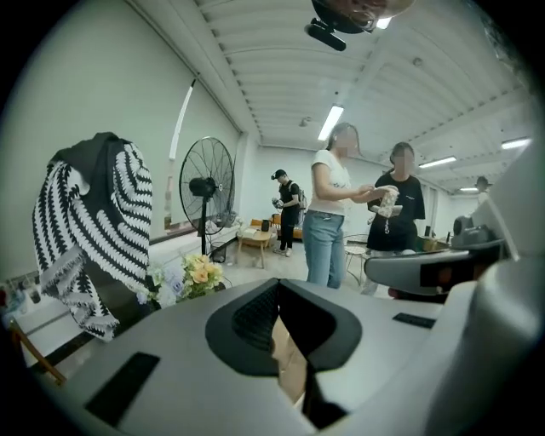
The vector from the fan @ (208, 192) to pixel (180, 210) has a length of 77.1cm.
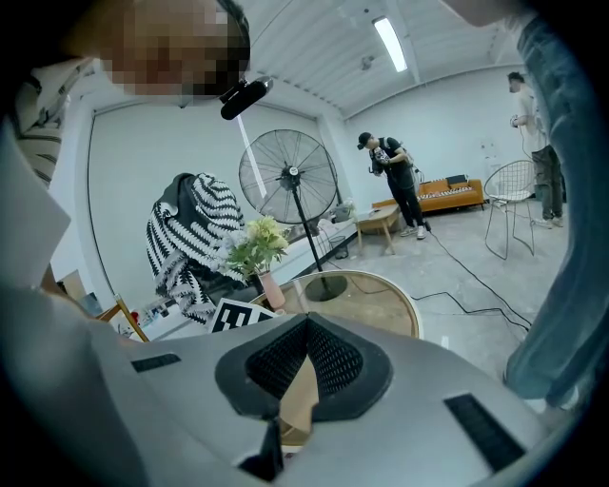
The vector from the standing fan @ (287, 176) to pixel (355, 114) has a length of 325.9cm.
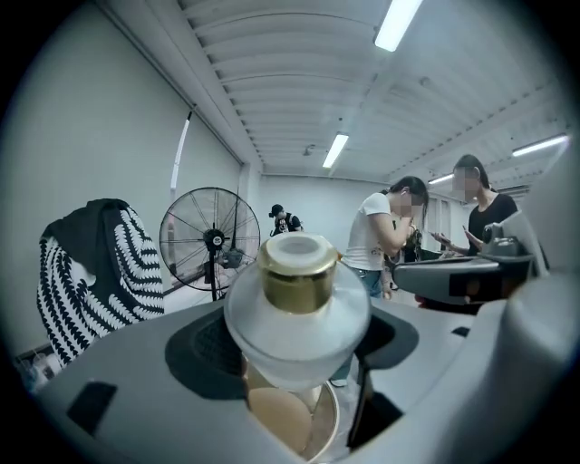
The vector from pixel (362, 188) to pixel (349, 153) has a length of 139.3cm.
